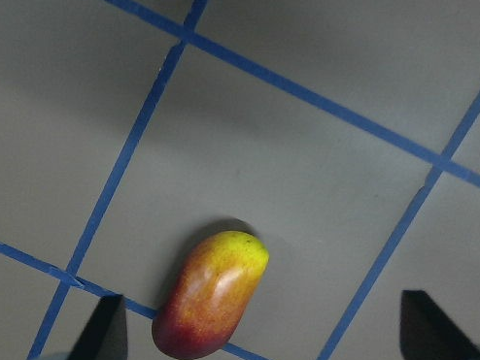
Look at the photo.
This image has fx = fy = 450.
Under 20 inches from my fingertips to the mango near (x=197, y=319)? Yep
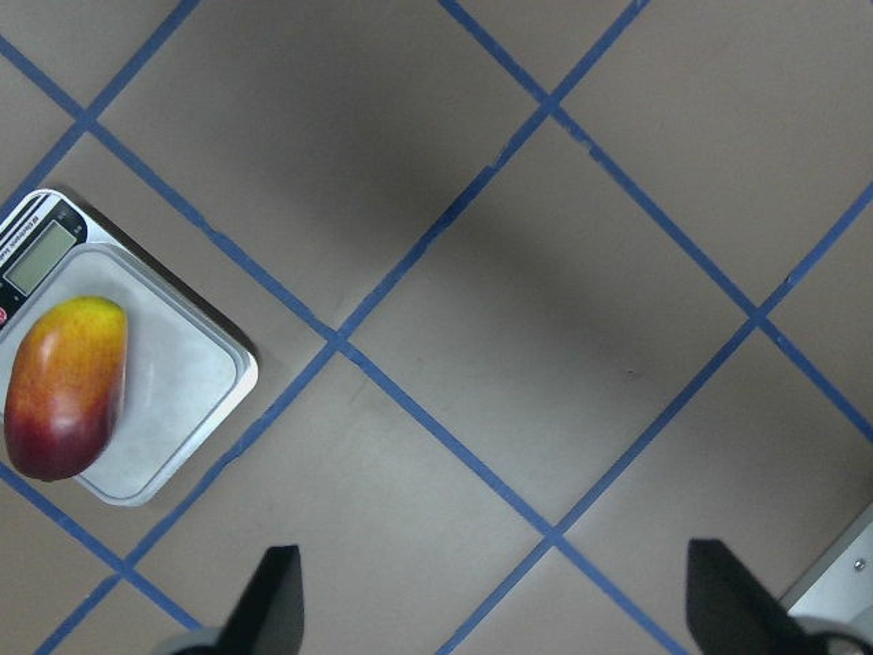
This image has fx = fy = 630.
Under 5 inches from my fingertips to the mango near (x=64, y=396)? Nope
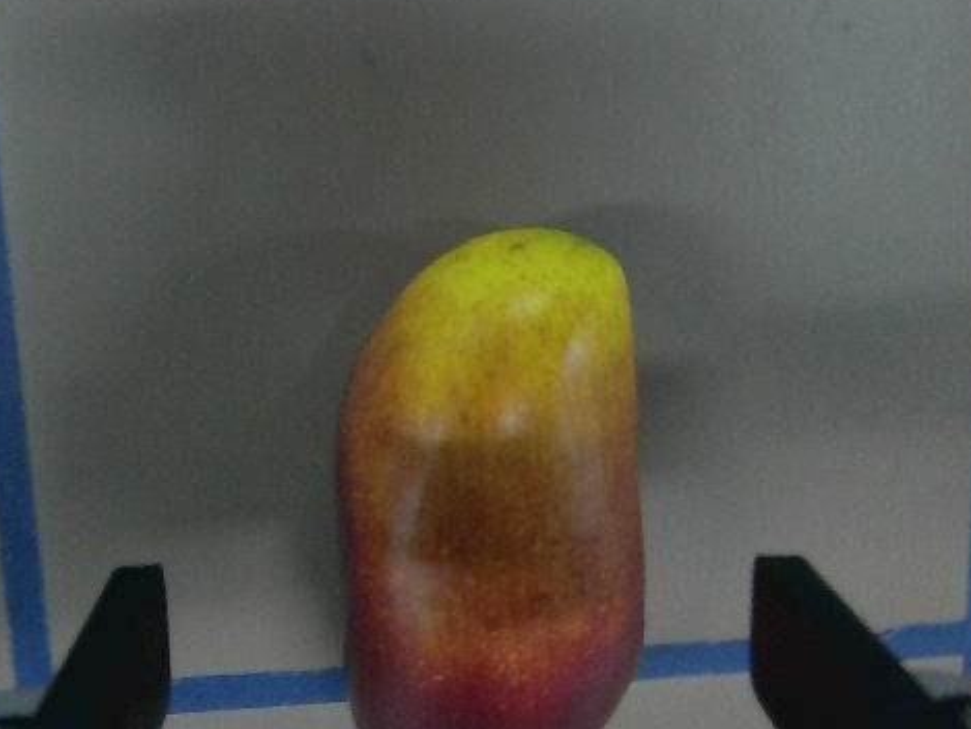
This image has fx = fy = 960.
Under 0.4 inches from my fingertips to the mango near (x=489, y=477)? Nope
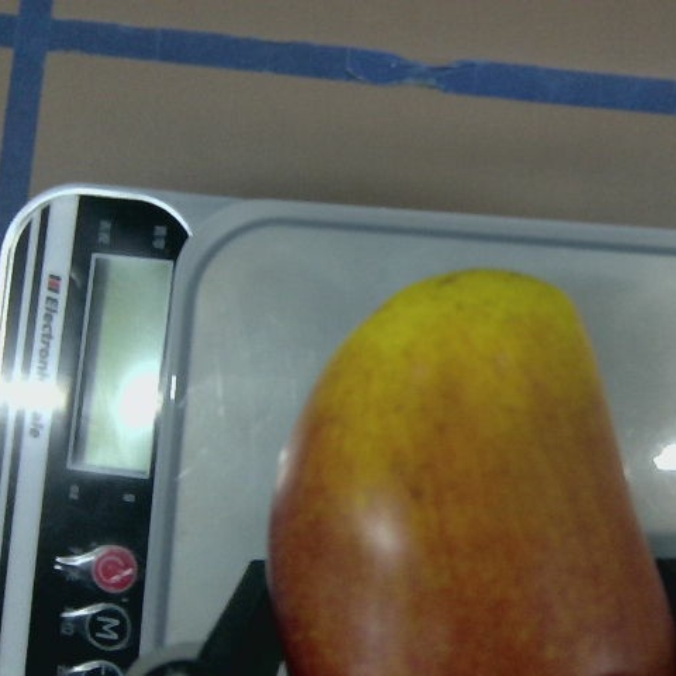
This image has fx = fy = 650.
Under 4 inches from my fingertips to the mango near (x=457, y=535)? Yep
